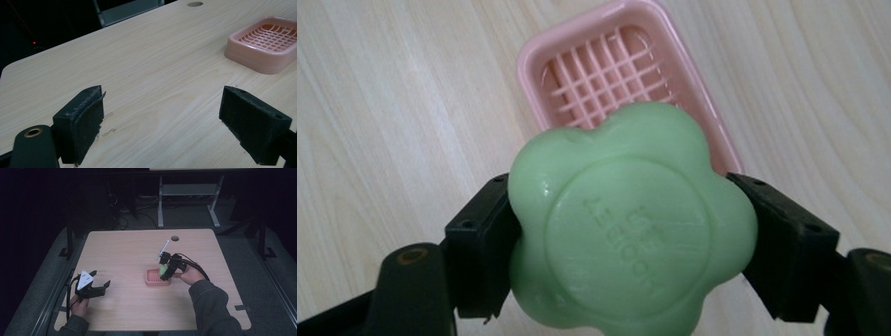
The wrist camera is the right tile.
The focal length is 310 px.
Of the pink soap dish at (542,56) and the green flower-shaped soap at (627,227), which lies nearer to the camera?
green flower-shaped soap

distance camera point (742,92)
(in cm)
18.5

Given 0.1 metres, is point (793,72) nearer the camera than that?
no

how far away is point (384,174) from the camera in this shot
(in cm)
18.3

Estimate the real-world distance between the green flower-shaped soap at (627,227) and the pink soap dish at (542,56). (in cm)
11.7

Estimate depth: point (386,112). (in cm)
18.4

